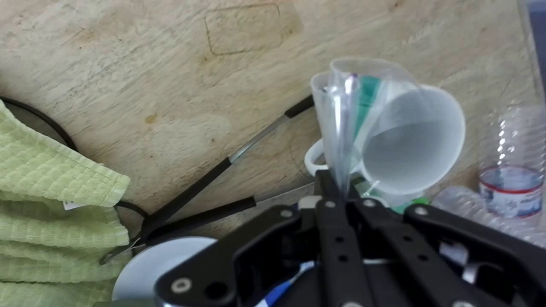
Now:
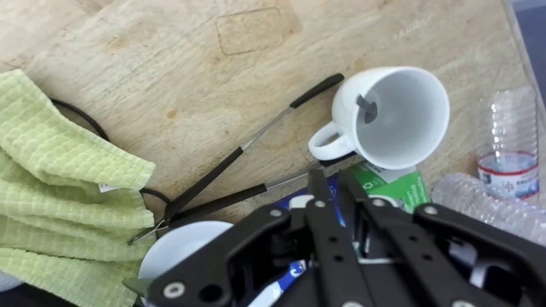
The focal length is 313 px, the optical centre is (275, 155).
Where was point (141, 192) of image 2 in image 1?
[115, 206]
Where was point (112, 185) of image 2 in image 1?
[79, 202]
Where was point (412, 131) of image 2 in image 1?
[421, 152]
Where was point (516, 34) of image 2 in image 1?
[530, 45]
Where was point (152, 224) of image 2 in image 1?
[126, 242]
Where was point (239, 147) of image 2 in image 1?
[226, 158]
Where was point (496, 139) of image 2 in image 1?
[502, 155]
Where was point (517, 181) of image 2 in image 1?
[521, 200]
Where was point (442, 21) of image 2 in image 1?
[455, 27]
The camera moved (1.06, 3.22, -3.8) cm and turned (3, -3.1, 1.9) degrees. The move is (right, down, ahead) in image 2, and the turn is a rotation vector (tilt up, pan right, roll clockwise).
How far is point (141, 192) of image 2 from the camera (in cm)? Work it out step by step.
In image 1: (115, 206)
Lens distortion: small
Corrected for the turn = (115, 206) rotated by (-3, 3.1, -1.9) degrees = (136, 226)
Shift in y = 226 - 192 = 34 px
Pixels from centre = 226 - 155 = 71 px
Depth = (focal length * move down - pixels from centre * move ahead) / shift = (313 * 3.22 - 71 * (-3.8)) / 34 = (1007.86 - (-269.8)) / 34 = 1277.66 / 34 = 37.6 cm
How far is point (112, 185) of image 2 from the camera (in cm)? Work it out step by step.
In image 1: (79, 202)
Lens distortion: small
Corrected for the turn = (79, 202) rotated by (-3, 3.1, -1.9) degrees = (102, 223)
Shift in y = 223 - 185 = 38 px
Pixels from centre = 223 - 155 = 68 px
Depth = (focal length * move down - pixels from centre * move ahead) / shift = (313 * 3.22 - 68 * (-3.8)) / 38 = (1007.86 - (-258.4)) / 38 = 1266.26 / 38 = 33.3 cm
